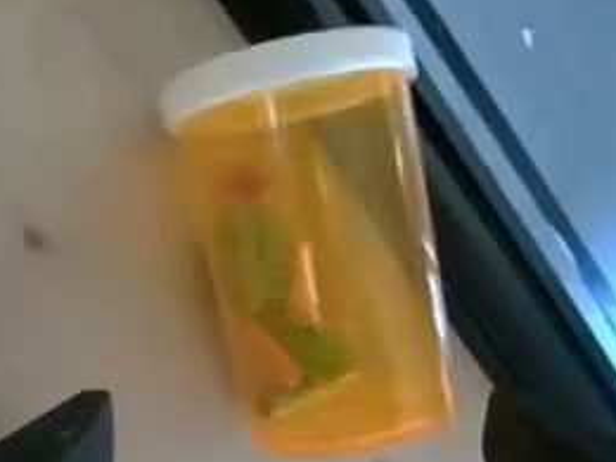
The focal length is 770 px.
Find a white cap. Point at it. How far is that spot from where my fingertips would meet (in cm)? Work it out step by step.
Where the fingertips would meet: at (290, 430), depth ≈ 11.0 cm
White cap: at (294, 60), depth ≈ 12.2 cm
Ahead = object depth − fingertip depth = 12.2 − 11.0 = 1.2 cm
Right of the fingertips ≈ 0.2 cm
Down from the fingertips ≈ -5.6 cm
Total distance = √(ahead² + right² + down²) = √(1.2² + 0.2² + (-5.6)²) = 5.7 cm
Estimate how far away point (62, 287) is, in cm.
13.6
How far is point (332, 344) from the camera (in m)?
0.133
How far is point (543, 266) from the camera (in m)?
0.189
